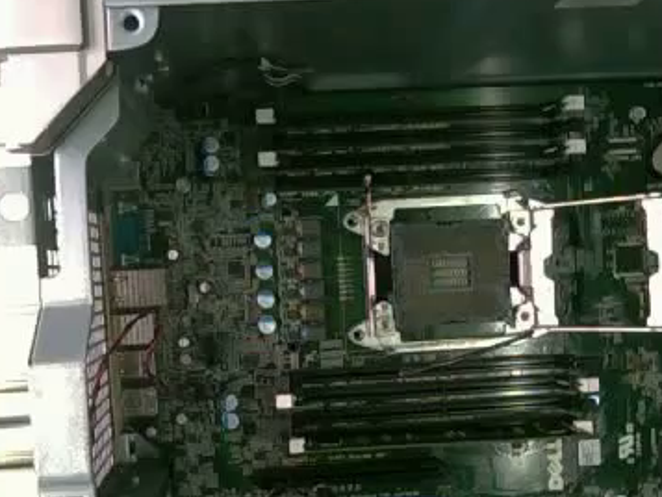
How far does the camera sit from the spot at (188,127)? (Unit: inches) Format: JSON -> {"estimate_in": 14.0}
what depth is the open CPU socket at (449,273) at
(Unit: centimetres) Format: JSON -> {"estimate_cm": 36.5}
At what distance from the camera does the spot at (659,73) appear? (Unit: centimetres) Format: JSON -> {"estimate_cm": 37.3}
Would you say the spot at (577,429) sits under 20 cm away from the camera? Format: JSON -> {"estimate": false}
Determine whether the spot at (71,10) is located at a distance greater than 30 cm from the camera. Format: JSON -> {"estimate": false}
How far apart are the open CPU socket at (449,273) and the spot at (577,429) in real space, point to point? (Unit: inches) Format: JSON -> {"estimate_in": 3.8}
